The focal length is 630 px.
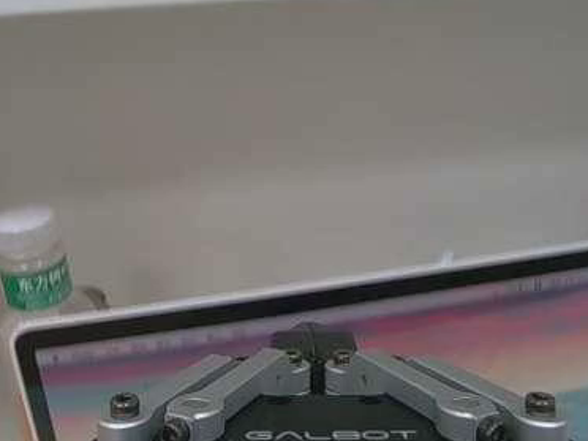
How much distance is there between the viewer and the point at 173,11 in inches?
20.99

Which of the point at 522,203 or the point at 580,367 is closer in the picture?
the point at 580,367

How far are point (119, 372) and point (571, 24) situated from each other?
0.540 meters

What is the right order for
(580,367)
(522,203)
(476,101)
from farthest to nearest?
(522,203) → (476,101) → (580,367)

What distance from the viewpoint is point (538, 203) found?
67.7cm

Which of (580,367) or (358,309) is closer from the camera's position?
(358,309)

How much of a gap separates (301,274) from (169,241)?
0.463 ft

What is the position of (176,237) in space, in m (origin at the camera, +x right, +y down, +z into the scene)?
(-0.117, 0.017, 0.621)

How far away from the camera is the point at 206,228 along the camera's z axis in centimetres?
62.2

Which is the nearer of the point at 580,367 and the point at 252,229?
the point at 580,367

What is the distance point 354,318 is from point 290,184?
1.130ft

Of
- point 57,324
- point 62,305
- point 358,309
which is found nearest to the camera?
point 57,324

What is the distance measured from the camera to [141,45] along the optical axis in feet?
1.771

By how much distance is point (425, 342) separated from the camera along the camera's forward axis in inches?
11.82

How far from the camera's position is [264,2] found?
21.29 inches

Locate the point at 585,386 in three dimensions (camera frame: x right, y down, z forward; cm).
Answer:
(15.6, 8.9, 33.9)

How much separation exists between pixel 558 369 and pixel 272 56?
362 millimetres

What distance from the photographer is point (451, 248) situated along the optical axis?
0.681 meters

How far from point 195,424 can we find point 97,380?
0.144m

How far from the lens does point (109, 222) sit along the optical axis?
1.976 ft

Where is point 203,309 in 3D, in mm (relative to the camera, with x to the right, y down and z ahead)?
(-39, 37, 265)

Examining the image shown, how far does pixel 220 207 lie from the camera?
0.616m

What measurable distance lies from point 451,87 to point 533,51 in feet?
0.287
